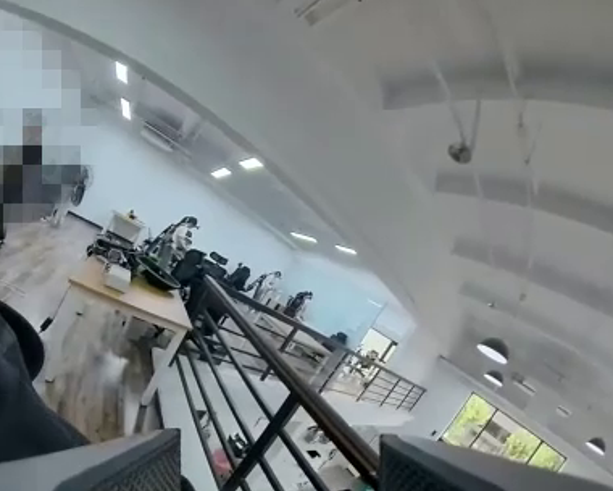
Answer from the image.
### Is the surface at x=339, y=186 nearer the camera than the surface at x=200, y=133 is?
yep

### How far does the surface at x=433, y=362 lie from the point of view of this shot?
Estimated at 19.0 ft.

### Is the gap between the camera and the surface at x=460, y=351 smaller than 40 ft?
yep

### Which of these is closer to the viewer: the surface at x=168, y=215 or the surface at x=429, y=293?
Should be the surface at x=429, y=293.

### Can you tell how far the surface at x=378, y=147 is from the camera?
Its depth is about 9.9 ft.

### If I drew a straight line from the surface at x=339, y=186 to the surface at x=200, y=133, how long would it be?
Looks like 14.8 ft.

